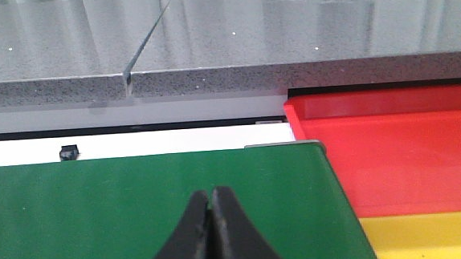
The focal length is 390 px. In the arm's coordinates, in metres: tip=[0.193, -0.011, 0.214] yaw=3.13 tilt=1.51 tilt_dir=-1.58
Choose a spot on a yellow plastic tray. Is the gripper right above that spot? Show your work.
Yellow plastic tray: pixel (421, 248)
Spot straight below the gripper: below the image
Offset right in the image: about 0.170 m
Offset up in the image: about 0.175 m
Image right, in the arm's axes = (cos(yaw), sin(yaw)) = (cos(3.13), sin(3.13)) = (-1.000, 0.012)
Image up, in the arm's axes = (-sin(yaw), cos(yaw)) = (-0.012, -1.000)
Move = offset right * image right + offset up * image up = 0.170 * (-1.000, 0.012) + 0.175 * (-0.012, -1.000) = (-0.172, -0.173) m
Target = tip + move = (0.193, -0.011) + (-0.172, -0.173) = (0.021, -0.184) m
Distance to move = sqrt((-0.172)^2 + (-0.173)^2) = 0.244 m
Lined up (within 0.02 m)? 0.244 >= 0.02, so no
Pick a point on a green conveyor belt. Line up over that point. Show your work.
Green conveyor belt: pixel (79, 221)
Spot straight below the gripper: below the image
Offset right in the image: about -0.113 m
Offset up in the image: about 0.160 m
Image right, in the arm's axes = (cos(yaw), sin(yaw)) = (cos(3.13), sin(3.13)) = (-1.000, 0.012)
Image up, in the arm's axes = (-sin(yaw), cos(yaw)) = (-0.012, -1.000)
Move = offset right * image right + offset up * image up = -0.113 * (-1.000, 0.012) + 0.160 * (-0.012, -1.000) = (0.111, -0.161) m
Target = tip + move = (0.193, -0.011) + (0.111, -0.161) = (0.304, -0.172) m
Distance to move = sqrt(0.111^2 + (-0.161)^2) = 0.196 m
Lined up before the move (within 0.02 m)? 0.196 >= 0.02, so no
